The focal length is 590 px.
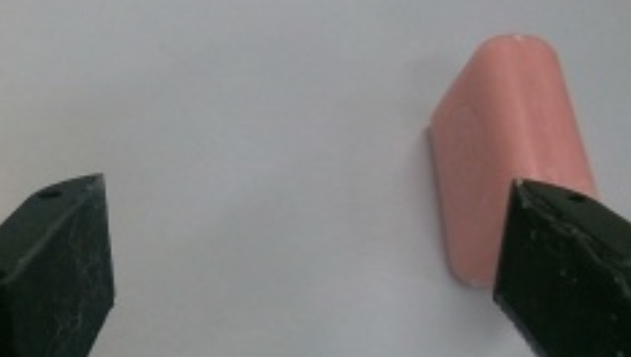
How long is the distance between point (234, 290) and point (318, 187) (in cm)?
5.3

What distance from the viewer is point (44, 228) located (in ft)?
0.267

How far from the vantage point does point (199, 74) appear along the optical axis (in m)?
0.239

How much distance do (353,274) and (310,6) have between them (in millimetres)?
129

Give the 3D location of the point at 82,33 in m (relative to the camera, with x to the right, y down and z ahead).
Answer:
(-0.095, -0.059, 0.237)

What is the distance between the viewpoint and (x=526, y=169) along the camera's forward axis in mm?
182

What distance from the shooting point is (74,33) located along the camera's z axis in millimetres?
236

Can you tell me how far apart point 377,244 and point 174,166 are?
8.0 cm

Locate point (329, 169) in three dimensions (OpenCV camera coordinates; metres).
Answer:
(0.005, -0.003, 0.229)

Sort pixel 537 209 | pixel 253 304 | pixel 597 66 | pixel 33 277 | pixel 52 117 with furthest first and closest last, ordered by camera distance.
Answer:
pixel 597 66
pixel 52 117
pixel 253 304
pixel 537 209
pixel 33 277

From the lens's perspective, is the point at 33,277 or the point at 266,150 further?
the point at 266,150

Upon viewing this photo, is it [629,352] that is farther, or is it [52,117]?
[52,117]

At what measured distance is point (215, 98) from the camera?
0.235 metres

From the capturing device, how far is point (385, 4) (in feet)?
0.931

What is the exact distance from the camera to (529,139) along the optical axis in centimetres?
18.7

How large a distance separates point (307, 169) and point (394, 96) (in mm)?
56

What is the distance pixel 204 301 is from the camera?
19.0 cm

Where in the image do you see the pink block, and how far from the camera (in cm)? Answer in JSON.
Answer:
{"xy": [507, 136], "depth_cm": 18.9}
